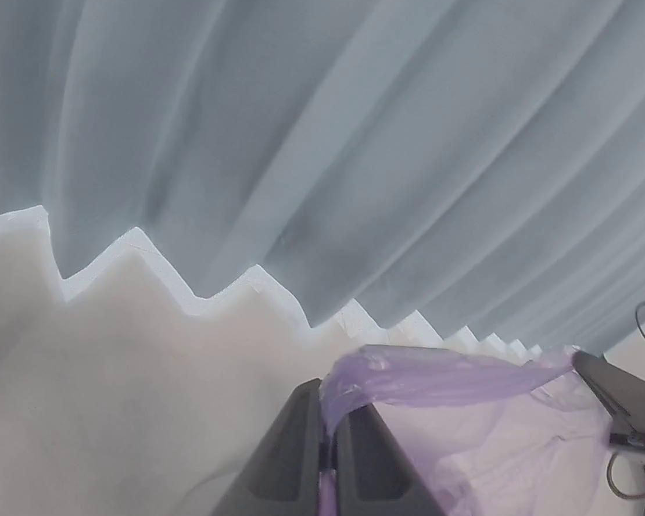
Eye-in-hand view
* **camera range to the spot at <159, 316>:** 15.5 inches
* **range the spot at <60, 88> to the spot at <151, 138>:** 4.7 inches
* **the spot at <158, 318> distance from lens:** 15.4 inches
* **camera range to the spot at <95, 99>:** 7.1 inches
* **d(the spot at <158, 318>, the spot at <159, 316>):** 0.1 inches
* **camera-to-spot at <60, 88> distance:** 8.7 inches
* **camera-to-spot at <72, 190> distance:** 9.0 inches
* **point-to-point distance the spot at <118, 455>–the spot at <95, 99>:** 14.0 inches
